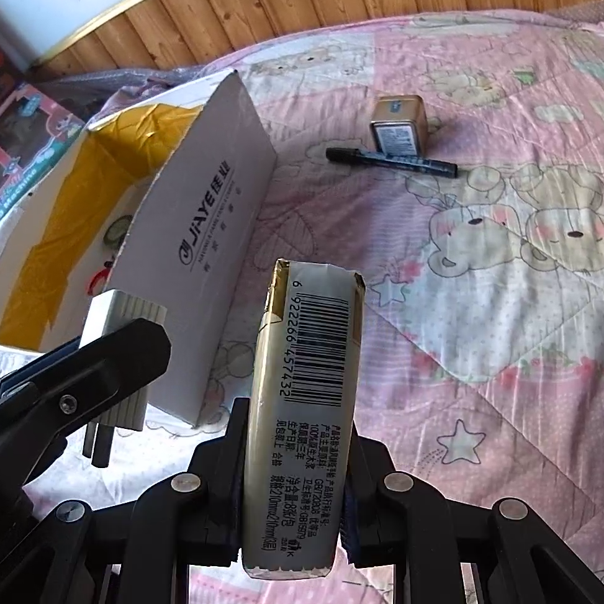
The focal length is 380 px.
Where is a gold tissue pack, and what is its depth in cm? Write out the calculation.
Pixel: (308, 389)
Opposite edges: (249, 417), (352, 427)
Size in the image = √((352 - 249)² + (427 - 417)²) = 103 px
Actual size ≈ 2.4 cm
Distance = focal length · actual size / size in the image = 380 · 2.4 / 103 = 8.9 cm
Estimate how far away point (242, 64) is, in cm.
62.0
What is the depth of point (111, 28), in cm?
59.2
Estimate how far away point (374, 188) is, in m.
0.334
